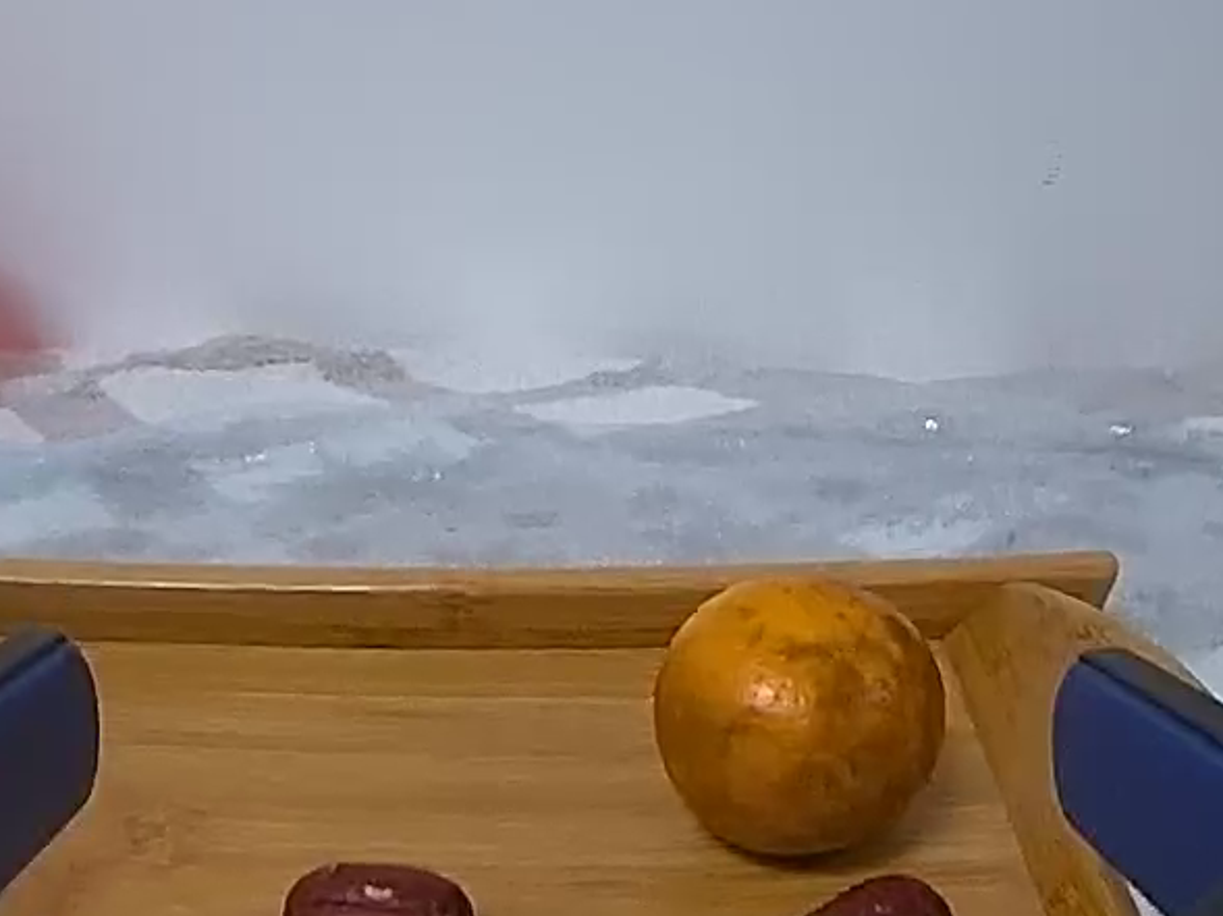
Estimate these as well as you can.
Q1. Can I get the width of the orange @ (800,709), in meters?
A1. Around 0.052 meters.

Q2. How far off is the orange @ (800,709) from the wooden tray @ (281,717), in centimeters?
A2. Around 12.5 centimeters.

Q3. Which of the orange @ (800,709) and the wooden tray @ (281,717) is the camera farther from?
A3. The wooden tray.

